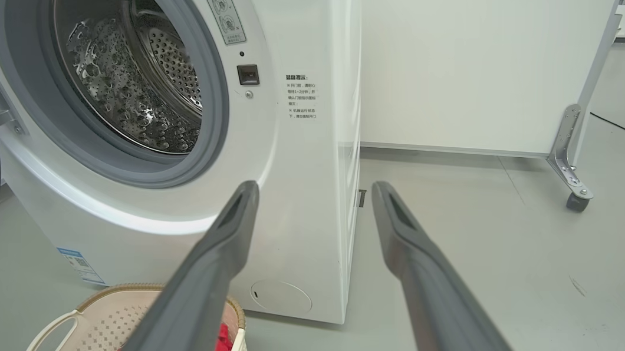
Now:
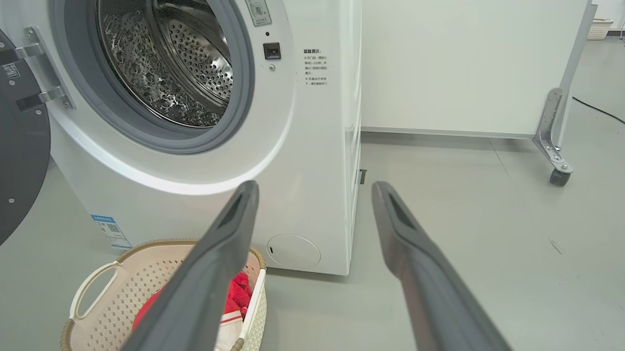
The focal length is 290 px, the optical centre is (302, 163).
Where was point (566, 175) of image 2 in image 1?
[585, 201]
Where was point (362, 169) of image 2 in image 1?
[362, 190]
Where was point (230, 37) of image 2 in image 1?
[196, 58]
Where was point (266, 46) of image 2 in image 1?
[240, 68]
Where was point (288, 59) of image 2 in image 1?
[268, 85]
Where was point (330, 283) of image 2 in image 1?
[323, 330]
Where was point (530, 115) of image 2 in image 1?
[545, 132]
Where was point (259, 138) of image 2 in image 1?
[238, 174]
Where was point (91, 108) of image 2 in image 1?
[46, 134]
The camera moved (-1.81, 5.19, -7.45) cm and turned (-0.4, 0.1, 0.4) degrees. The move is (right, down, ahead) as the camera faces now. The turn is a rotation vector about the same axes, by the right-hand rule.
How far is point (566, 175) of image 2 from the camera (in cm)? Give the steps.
In image 1: (585, 201)
Lens distortion: too large to triangulate
Depth: about 78.6 cm
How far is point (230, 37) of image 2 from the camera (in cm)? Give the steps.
In image 1: (196, 58)
Lens distortion: small
With the camera's turn undone = (196, 58) rotated by (0.4, -0.1, -0.4) degrees = (194, 56)
Parallax in x = 194 - 230 = -36 px
Pixels from centre = 194 - 302 = -108 px
Depth = (focal length * move right - pixels from centre * move ahead) / parallax = (290 * (-1.81) - (-108) * (-7.45)) / (-36) = (-524.9 - 804.6) / (-36) = -1329.5 / (-36) = 36.9 cm
